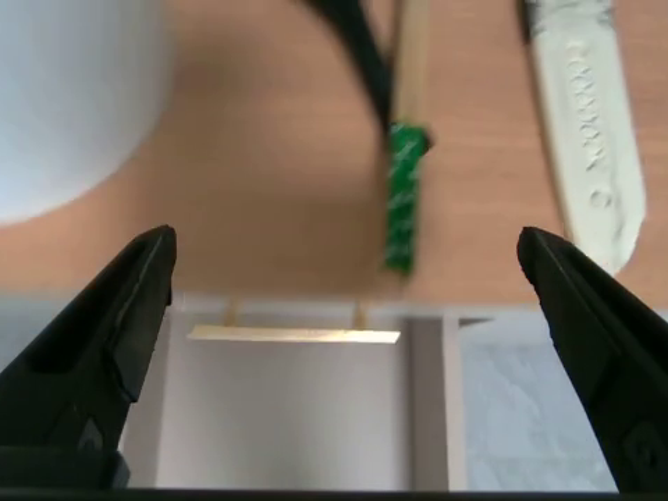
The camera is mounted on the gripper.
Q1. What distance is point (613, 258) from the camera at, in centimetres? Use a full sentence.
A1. The estimated depth of point (613, 258) from the camera is 21.7 cm.

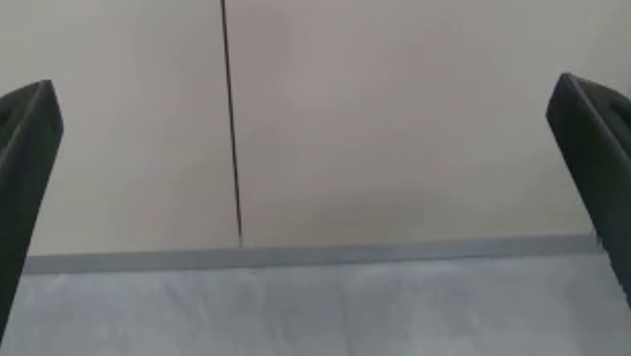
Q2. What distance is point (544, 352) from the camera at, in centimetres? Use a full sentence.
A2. The estimated depth of point (544, 352) from the camera is 79.2 cm.

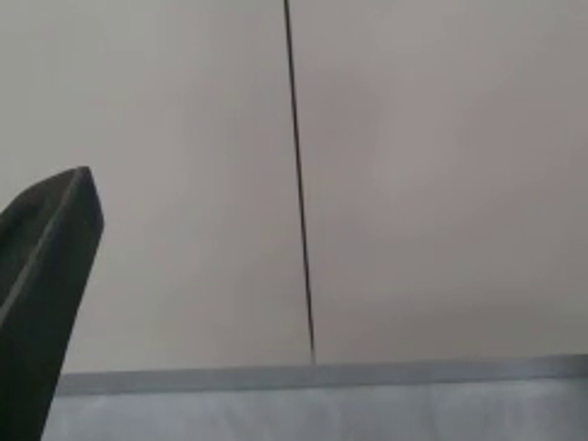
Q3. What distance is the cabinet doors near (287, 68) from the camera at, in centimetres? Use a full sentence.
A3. The estimated depth of the cabinet doors near (287, 68) from the camera is 52.1 cm.

